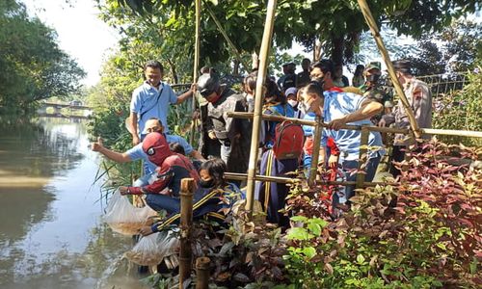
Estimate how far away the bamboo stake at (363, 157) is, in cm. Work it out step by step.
Endpoints: (365, 127), (360, 187)
Real size ≈ 38.3 cm
Size in pixels = √((365 − 360)² + (187 − 127)²) = 60 px
Focal length ≈ 450 px
Distance from the camera = focal length × real size ÷ size in pixels = 450 × 38.3 ÷ 60 = 287.2 cm
